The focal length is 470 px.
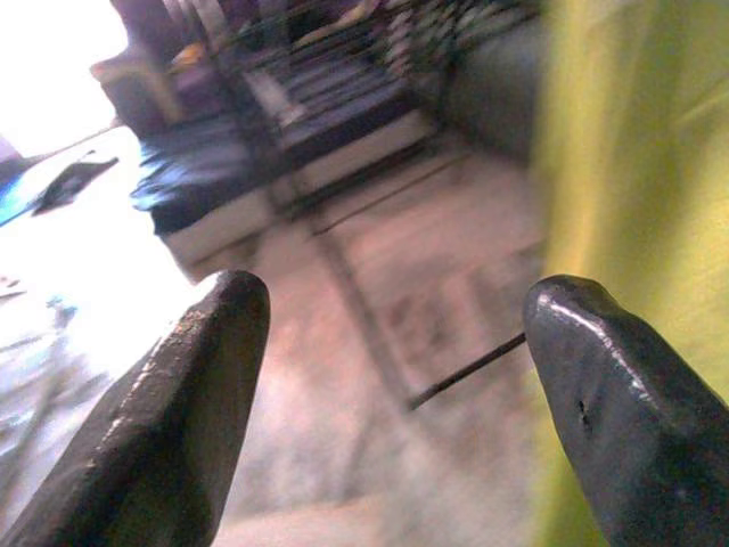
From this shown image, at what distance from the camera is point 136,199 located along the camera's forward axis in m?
1.251

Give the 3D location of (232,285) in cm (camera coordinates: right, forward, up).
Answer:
(-2.6, 8.6, -0.2)

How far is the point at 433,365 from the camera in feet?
2.945

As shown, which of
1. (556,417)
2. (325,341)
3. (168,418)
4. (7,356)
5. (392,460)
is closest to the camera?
(168,418)

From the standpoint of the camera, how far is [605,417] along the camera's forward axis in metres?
0.069

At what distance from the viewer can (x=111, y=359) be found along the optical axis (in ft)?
3.729

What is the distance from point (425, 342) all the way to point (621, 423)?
2.890 ft

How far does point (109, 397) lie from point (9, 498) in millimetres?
1210

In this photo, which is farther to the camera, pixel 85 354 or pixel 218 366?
pixel 85 354

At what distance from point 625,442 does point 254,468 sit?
894 millimetres

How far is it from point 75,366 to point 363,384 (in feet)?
2.535

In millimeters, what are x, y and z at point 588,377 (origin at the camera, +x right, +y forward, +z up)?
(35, 74, -17)

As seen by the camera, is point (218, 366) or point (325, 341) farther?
point (325, 341)

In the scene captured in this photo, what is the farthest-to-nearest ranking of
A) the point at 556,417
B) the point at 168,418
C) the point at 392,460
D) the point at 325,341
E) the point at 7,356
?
the point at 7,356
the point at 325,341
the point at 392,460
the point at 556,417
the point at 168,418

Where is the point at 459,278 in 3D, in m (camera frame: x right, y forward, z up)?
(0.199, 1.023, -0.012)

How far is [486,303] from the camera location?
0.962 m

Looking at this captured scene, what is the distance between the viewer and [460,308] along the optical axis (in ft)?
3.183

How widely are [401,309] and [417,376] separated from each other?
0.547 feet

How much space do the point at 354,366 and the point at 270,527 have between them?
0.322 metres

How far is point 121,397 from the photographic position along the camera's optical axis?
0.195 feet

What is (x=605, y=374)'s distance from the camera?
0.228 feet

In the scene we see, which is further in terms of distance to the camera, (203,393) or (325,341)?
(325,341)

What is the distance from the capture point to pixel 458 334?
3.051 ft
